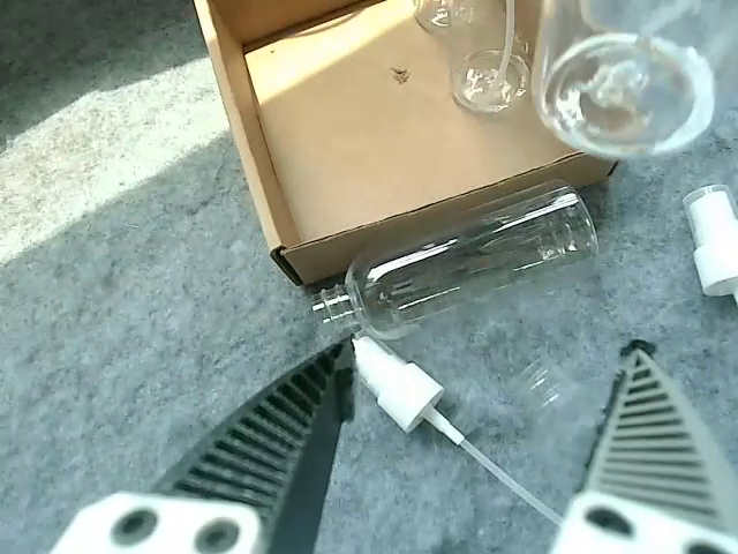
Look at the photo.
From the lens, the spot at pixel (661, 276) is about 8.5 inches away.
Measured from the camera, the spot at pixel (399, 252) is 8.1 inches away.
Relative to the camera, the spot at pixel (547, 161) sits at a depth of 9.5 inches.
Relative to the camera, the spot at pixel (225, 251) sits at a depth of 9.8 inches.
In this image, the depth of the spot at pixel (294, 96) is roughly 10.7 inches.
